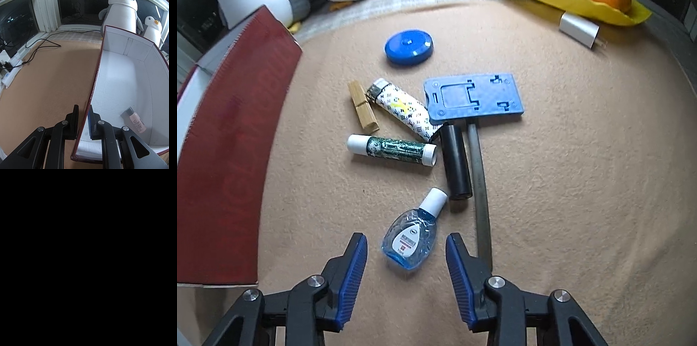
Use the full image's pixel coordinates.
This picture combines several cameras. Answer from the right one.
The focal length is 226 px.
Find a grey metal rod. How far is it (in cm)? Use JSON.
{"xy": [480, 189], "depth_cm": 15.0}
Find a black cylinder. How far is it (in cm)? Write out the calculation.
Position in the image: (455, 165)
Endpoints: (443, 164), (466, 160)
Size in pixels = sqrt((466 - 443)^2 + (164 - 160)^2) = 23 px
Actual size ≈ 1.6 cm
Depth = focal length * actual size / size in pixels = 226 * 1.6 / 23 = 15.7 cm
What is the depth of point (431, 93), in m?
0.16
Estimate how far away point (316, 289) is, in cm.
7.1
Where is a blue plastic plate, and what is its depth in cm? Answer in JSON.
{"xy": [473, 97], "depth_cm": 15.9}
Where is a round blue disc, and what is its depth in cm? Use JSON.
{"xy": [409, 46], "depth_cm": 19.6}
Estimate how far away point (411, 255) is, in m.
0.13
